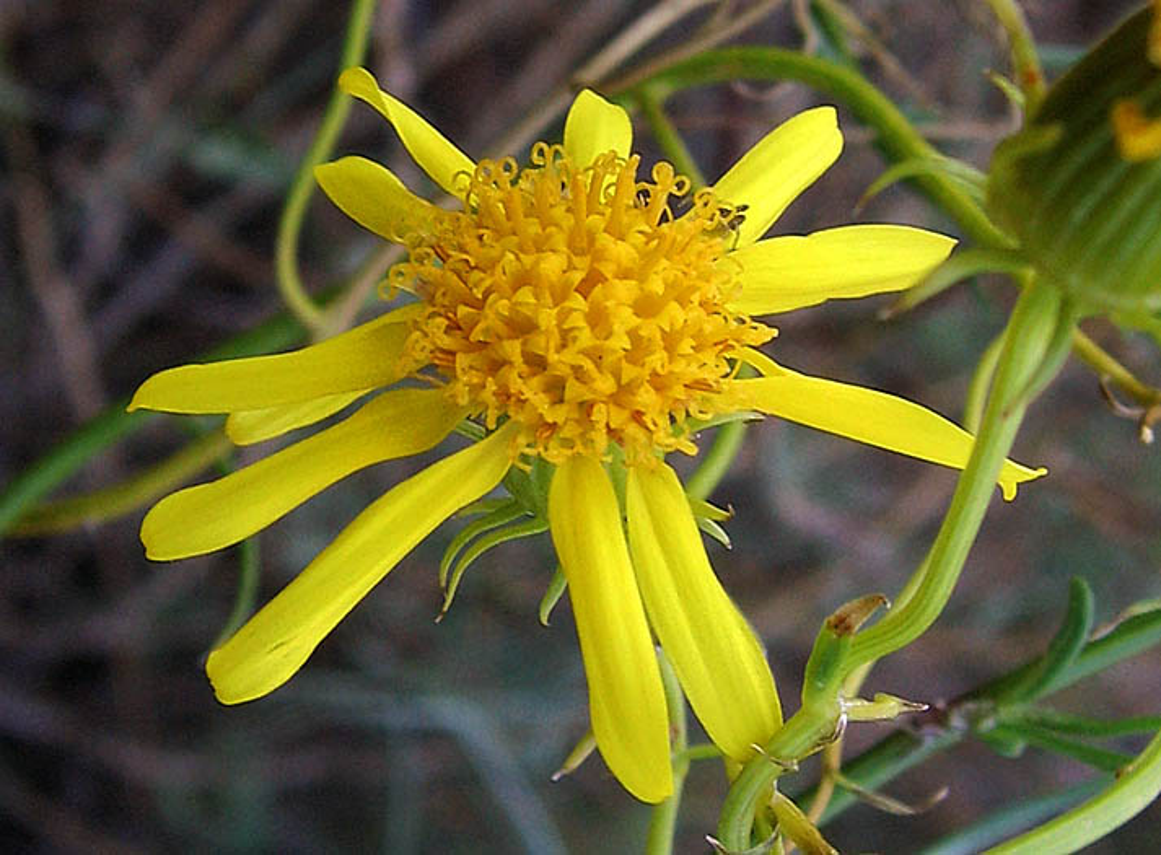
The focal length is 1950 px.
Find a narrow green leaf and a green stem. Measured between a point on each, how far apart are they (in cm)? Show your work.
Narrow green leaf: at (958, 274), depth ≈ 5.5 cm
Green stem: at (933, 567), depth ≈ 5.7 cm
Offset in the image plane ≈ 0.8 cm
Depth offset = 5.7 − 5.5 = 0.2 cm
Distance = √(offset in the image plane² + depth offset²) = √(0.8² + 0.2²) = 0.8 cm
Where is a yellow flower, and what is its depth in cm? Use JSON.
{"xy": [560, 388], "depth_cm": 7.1}
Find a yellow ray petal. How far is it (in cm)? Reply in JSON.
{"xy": [611, 629], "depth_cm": 6.6}
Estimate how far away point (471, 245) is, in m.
0.071
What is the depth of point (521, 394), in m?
0.069
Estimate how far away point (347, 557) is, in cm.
6.7
